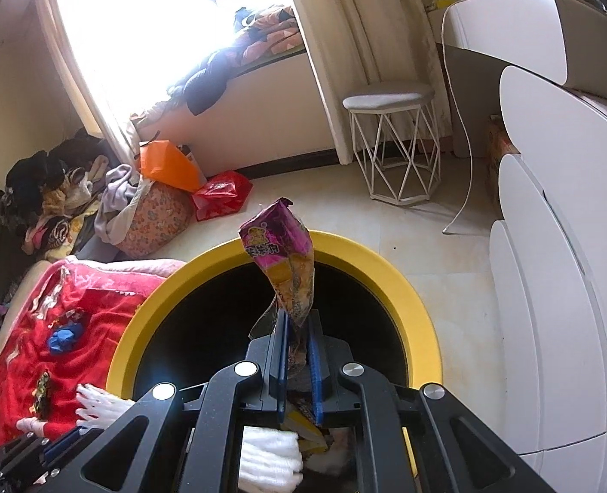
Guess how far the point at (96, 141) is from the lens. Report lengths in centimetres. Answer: ~137.3 cm
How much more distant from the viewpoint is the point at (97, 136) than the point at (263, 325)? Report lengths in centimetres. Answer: ~120.7 cm
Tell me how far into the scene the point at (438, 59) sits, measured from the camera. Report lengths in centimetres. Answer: ~78.3 cm
